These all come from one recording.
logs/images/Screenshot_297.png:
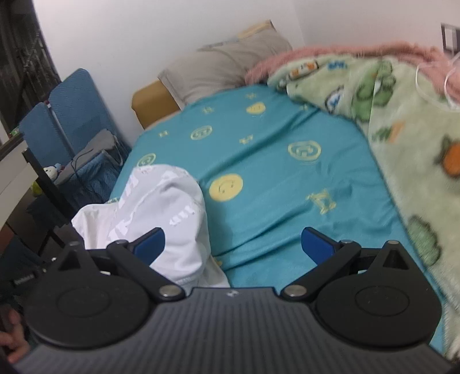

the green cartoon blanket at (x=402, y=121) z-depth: 10.4 inches
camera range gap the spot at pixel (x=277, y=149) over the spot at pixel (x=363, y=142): 3.6 inches
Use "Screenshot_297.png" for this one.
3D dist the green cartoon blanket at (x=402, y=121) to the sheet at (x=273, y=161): 10.8 inches
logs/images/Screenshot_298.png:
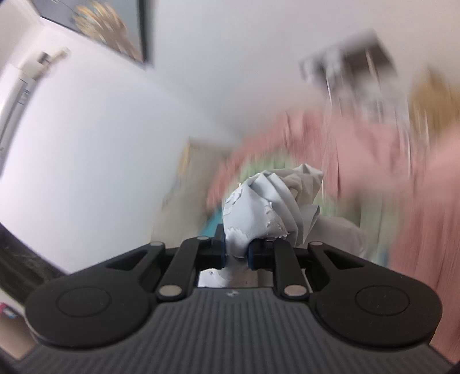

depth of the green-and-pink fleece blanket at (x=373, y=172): 11.1 inches
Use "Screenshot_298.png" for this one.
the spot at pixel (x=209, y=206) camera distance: 45.2 inches
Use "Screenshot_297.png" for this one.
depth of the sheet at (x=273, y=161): 17.4 inches
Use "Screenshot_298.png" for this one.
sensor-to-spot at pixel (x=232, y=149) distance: 57.6 inches
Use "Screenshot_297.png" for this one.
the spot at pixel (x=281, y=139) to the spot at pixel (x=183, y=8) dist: 39.9 inches
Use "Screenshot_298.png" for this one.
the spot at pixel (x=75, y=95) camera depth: 42.1 inches
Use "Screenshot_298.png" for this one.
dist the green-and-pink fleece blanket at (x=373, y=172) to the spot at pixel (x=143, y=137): 50.8 inches
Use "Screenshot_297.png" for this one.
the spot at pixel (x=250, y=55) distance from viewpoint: 36.3 inches
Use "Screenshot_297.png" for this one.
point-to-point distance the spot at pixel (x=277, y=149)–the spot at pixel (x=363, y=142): 7.7 inches
